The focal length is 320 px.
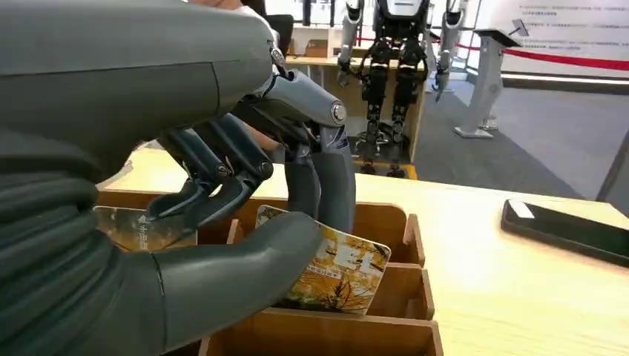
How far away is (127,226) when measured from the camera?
15.2 cm

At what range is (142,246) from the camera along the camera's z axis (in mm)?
152

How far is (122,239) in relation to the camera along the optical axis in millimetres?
152

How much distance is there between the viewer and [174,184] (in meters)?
0.481
